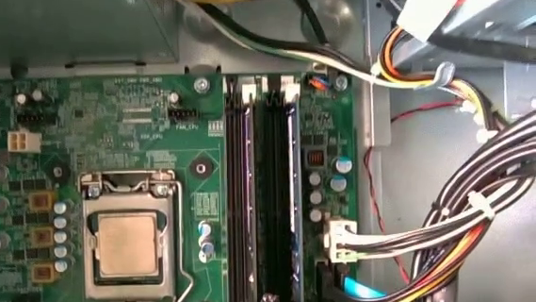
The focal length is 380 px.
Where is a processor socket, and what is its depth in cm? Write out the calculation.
Pixel: (128, 246)
Edge pixels: (127, 212), (127, 276)
Apparent size = 276 - 212 = 64 px
Real size ≈ 3.3 cm
Depth = focal length · real size / apparent size = 380 · 3.3 / 64 = 19.6 cm
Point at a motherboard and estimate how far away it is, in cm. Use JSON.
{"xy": [46, 137], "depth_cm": 19.6}
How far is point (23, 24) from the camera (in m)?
0.149
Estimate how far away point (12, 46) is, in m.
0.176
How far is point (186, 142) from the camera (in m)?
0.196
